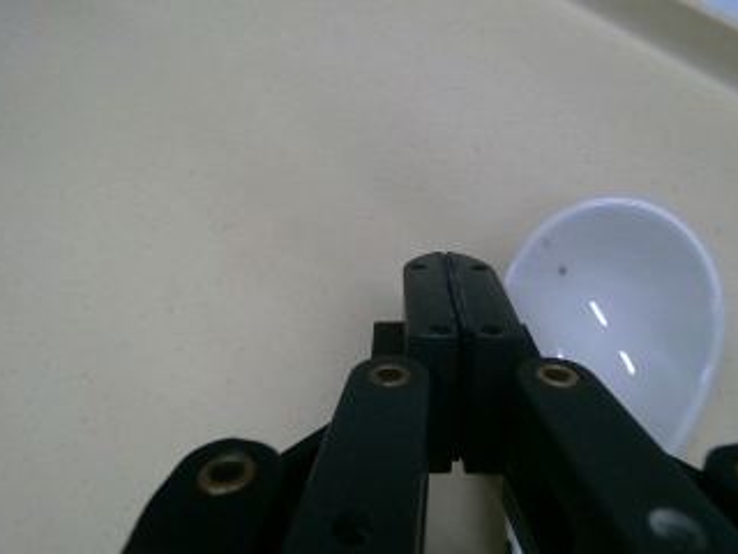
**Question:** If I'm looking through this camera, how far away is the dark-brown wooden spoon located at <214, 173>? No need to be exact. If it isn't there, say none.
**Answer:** none

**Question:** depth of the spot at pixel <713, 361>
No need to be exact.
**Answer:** around 11 cm

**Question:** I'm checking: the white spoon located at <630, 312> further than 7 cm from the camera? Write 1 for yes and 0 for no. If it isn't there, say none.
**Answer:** 1

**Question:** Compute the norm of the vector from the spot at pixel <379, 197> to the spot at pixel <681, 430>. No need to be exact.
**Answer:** around 9 cm

